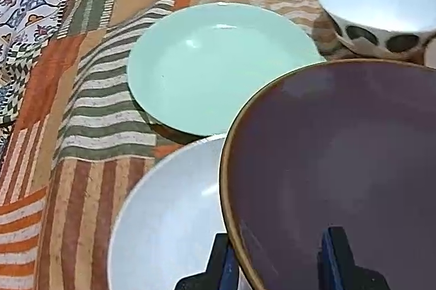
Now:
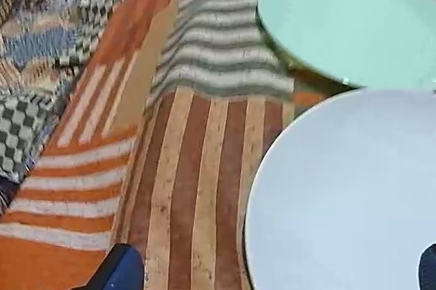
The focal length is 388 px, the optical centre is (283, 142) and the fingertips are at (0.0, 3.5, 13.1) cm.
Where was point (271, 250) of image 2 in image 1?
[125, 283]
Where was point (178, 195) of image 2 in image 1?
[65, 247]
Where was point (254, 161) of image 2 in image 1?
[119, 212]
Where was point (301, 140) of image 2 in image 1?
[149, 193]
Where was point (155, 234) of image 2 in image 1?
[54, 279]
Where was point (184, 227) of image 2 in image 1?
[70, 272]
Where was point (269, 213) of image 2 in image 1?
[128, 249]
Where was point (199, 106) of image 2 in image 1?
[81, 171]
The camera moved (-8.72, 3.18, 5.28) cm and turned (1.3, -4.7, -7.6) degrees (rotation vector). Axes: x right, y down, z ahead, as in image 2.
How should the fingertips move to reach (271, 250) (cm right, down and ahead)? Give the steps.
Match in image 1: (125, 283)
Lens distortion: too large to triangulate
Depth ≈ 17.2 cm
Right of the camera = (x - centre x) * depth / focal length = (271 - 283) * 17.2 / 388 = -0.5 cm
Down from the camera = (y - centre y) * depth / focal length = (250 - 142) * 17.2 / 388 = 4.8 cm
From the fingertips = (right, down, depth) - fingertips = (-0.5, 4.8, 17.2) - (0.0, 3.5, 13.1) = (-0.5, 1.3, 4.1) cm
Between the fingers? no
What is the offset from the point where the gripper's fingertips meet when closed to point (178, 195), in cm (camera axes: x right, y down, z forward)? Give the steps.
Match in image 1: (65, 247)
Lens distortion: too large to triangulate
Depth ≈ 18.9 cm
Right of the camera ≈ -5.3 cm
Down from the camera ≈ 2.6 cm
From the fingertips = (right, down, depth) - fingertips = (-5.3, 2.6, 18.9) - (0.0, 3.5, 13.1) = (-5.3, -0.9, 5.8) cm
Between the fingers? no
